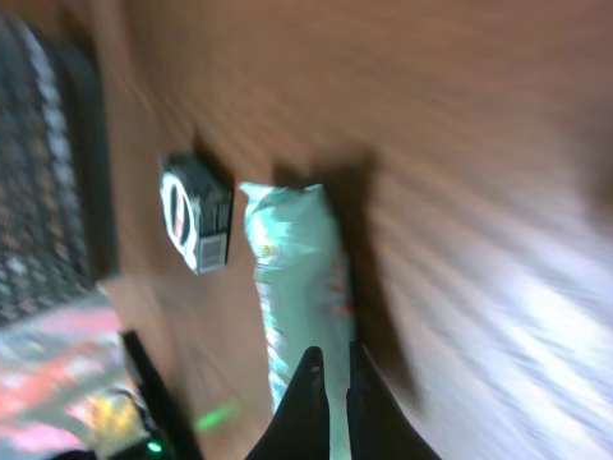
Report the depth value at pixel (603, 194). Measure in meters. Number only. 0.099
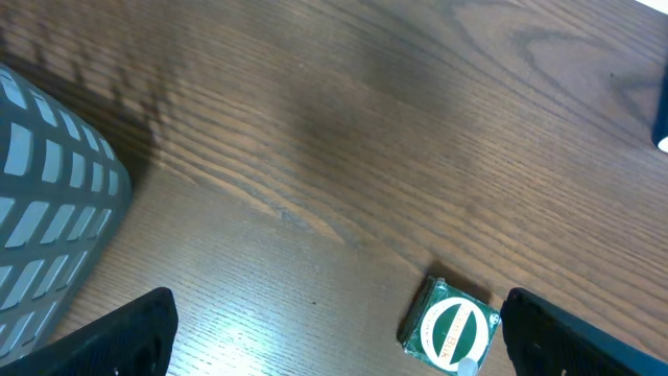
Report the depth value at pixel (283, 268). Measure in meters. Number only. 0.286
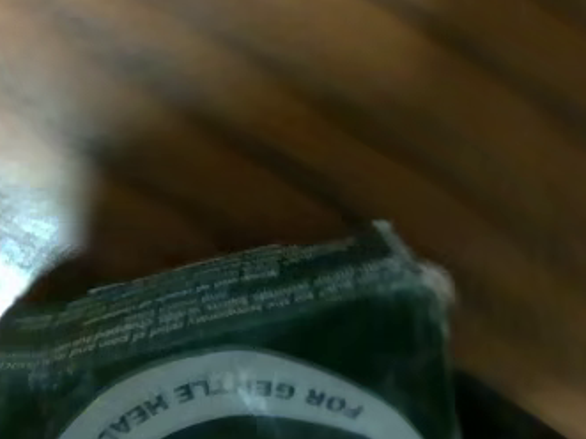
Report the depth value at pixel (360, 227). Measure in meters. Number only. 0.093
